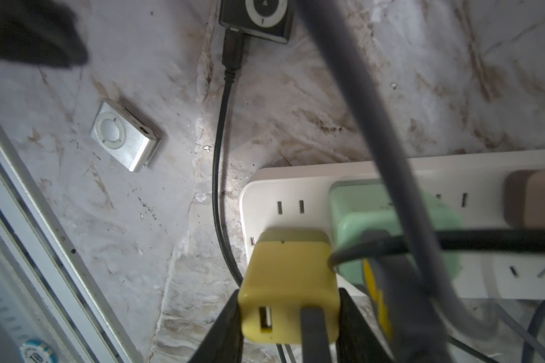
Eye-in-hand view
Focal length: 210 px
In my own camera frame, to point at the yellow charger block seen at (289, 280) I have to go up.
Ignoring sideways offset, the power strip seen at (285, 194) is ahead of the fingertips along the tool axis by 0.04 meters.
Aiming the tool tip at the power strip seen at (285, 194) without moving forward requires 0.00 meters to the left and 0.03 meters up.
